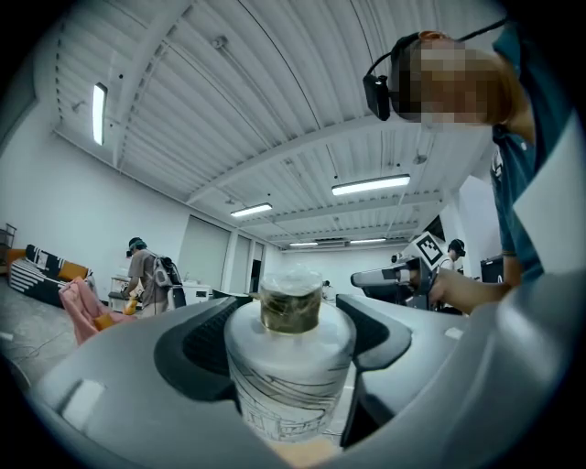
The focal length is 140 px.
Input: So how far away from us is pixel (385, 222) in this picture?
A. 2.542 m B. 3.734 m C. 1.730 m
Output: B
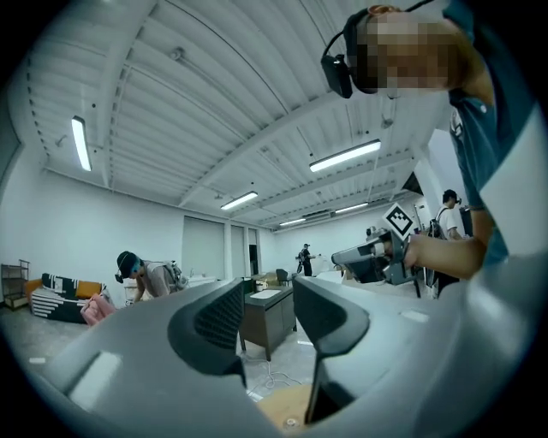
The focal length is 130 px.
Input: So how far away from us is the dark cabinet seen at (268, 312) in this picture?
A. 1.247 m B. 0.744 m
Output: A
